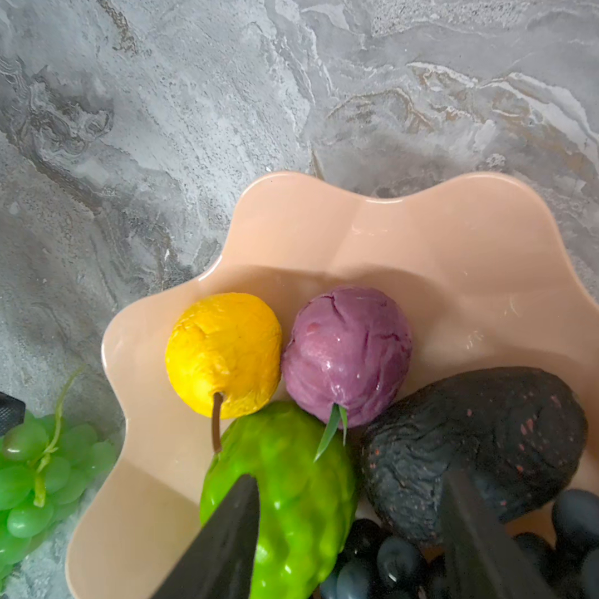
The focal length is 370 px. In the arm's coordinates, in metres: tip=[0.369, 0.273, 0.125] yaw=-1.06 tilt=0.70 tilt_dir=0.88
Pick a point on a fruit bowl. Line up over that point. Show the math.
Fruit bowl: pixel (502, 185)
Going straight down, the gripper lands at: (382, 444)
Offset right in the picture ≈ 0.048 m
Offset up in the picture ≈ 0.087 m
Picture right, in the arm's axes = (cos(yaw), sin(yaw)) = (cos(-1.06), sin(-1.06)) = (0.489, -0.872)
Picture up, in the arm's axes = (-sin(yaw), cos(yaw)) = (0.872, 0.489)
Move = offset right × picture right + offset up × picture up = 0.048 × (0.489, -0.872) + 0.087 × (0.872, 0.489) = (0.099, 0.001) m
Target = tip + move = (0.369, 0.273) + (0.099, 0.001) = (0.468, 0.274) m
Length of the move = √(0.099² + 0.001²) = 0.099 m
Lined up before moving (within 0.02 m)? 0.099 ≥ 0.02, so no
